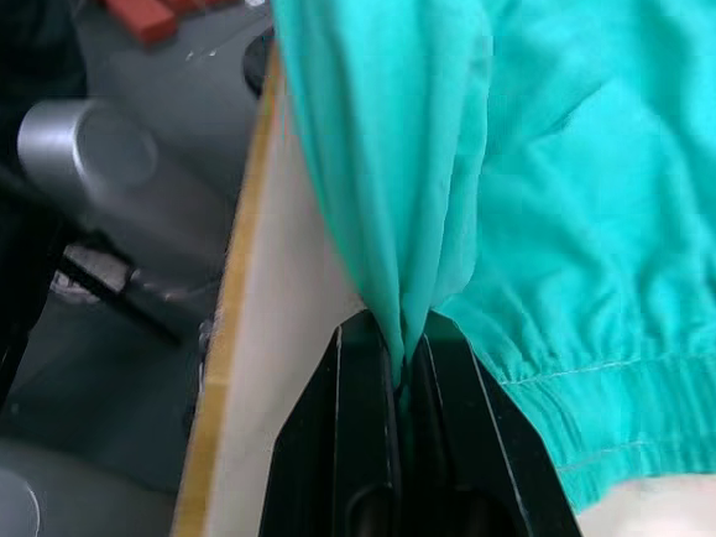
What's the camera's distance to the point at [564, 394]?
103 mm
How far into the scene is the point at [176, 235], counting from the camera?
399 mm
From this vantage point, how far off is the point at [643, 412]?
108 mm
how far away is the point at [549, 90] from the camera in this shot
142 mm
In this picture, how far from the camera is the point at [701, 488]?
107 mm
The point at [693, 11] from the point at [701, 488], distance?
160 mm
What's the camera's distance to the point at [693, 11]?
169 mm
How far is the point at [544, 171] from me, looking through this camera?
126 mm
